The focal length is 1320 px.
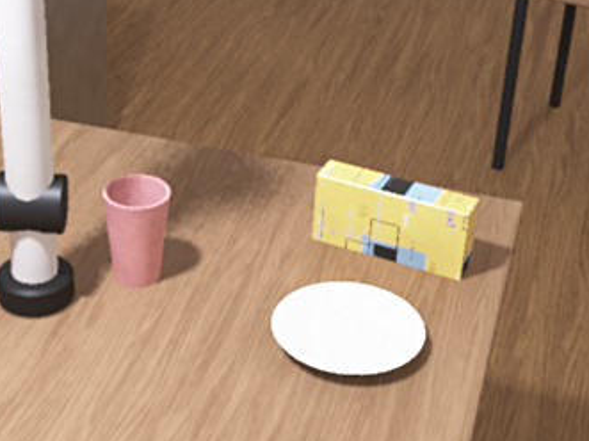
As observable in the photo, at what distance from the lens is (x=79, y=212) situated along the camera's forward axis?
5.294ft

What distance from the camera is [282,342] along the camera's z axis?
1.383 metres

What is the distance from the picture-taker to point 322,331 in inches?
56.26

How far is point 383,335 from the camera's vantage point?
4.691 ft

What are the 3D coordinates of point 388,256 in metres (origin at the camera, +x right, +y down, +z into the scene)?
(0.110, 0.043, 1.558)

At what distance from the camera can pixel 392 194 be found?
1516mm

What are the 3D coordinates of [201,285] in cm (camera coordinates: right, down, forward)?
(-10.5, 7.3, 149.7)

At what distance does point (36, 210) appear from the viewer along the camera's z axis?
1365 mm

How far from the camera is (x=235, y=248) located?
1.566 m

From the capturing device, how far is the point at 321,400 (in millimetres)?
1337

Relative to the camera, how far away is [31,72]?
1.276 metres

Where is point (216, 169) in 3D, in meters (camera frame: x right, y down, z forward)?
(-0.102, -0.066, 1.722)
